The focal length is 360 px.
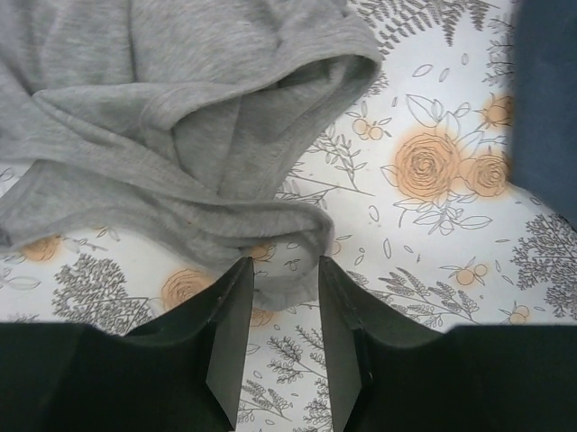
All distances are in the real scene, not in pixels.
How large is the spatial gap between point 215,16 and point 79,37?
0.226ft

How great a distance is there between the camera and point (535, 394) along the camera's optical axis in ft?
0.098

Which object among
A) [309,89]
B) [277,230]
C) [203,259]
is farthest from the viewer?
[203,259]

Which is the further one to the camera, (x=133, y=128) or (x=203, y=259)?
(x=203, y=259)

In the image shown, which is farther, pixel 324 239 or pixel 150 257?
pixel 150 257

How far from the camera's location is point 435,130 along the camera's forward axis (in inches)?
8.55

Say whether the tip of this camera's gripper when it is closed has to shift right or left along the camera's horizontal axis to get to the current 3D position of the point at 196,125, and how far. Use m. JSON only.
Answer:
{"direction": "left", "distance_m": 0.045}

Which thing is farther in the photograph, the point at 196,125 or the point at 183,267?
the point at 183,267

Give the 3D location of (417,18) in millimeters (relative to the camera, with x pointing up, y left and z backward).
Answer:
(120, -77, -208)

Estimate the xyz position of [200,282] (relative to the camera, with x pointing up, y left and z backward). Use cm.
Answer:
(-4.1, 5.7, -23.0)

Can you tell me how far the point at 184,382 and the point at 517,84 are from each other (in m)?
0.237

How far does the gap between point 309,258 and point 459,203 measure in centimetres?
10.1

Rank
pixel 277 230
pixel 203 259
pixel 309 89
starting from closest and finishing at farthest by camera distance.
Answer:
pixel 309 89
pixel 277 230
pixel 203 259

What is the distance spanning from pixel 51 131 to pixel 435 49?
0.729 feet

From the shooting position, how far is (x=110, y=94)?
0.165 m

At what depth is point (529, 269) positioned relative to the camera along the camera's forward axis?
230 mm

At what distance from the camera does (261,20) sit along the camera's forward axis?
0.159 metres

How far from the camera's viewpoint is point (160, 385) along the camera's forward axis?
5.3 centimetres

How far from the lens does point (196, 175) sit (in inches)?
8.05

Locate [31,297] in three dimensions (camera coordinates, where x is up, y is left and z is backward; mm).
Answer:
(-51, 171, -232)

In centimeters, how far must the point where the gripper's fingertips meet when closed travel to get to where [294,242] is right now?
7.7

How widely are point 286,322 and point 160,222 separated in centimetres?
10.4

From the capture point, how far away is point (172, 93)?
0.506ft

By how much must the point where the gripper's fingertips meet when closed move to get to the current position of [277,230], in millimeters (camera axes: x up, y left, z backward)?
(13, 5, -53)

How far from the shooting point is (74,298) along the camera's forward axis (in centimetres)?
23.2

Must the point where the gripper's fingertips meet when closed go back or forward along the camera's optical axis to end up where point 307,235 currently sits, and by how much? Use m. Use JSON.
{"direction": "forward", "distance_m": 0.063}

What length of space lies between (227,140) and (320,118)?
0.064 m
